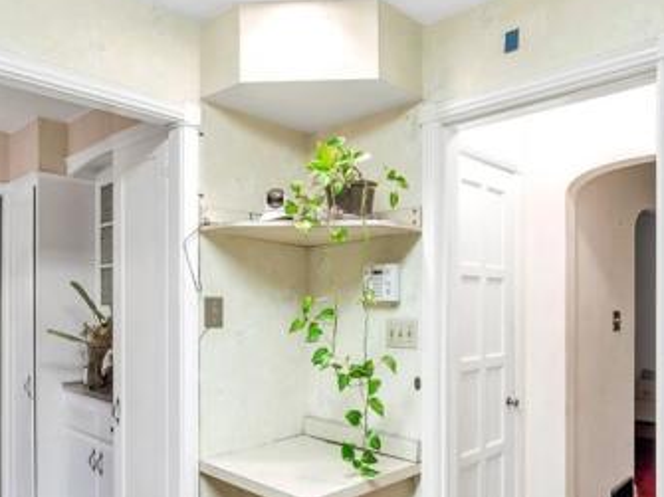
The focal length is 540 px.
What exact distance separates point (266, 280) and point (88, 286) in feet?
5.25

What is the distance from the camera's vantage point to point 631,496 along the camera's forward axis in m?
3.24

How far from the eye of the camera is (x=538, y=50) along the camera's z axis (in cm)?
179

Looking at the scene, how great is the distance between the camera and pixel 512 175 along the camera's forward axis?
2763 millimetres

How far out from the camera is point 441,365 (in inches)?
77.6

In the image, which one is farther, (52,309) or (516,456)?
(52,309)

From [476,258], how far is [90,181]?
2330mm

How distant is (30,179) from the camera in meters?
3.33

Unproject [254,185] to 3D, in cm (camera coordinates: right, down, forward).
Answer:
(-31, -25, 236)

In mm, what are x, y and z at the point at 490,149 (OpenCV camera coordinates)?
(775, -471, 2595)

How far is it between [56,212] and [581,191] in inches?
116

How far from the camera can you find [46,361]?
3.24 metres

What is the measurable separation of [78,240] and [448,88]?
2428mm

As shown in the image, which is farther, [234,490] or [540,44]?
[234,490]

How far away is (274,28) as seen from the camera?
204 cm

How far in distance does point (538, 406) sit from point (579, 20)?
74.1 inches

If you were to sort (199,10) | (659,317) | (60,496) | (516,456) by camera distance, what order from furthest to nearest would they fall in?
(60,496) → (516,456) → (199,10) → (659,317)

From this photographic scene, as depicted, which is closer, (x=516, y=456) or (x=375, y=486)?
(x=375, y=486)

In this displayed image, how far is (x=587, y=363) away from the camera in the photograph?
285 centimetres

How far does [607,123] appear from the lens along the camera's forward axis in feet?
8.46

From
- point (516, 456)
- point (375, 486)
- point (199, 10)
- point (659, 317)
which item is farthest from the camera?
point (516, 456)

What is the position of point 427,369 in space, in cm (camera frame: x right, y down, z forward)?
(36, 46, 198)

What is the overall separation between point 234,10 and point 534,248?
5.90 feet
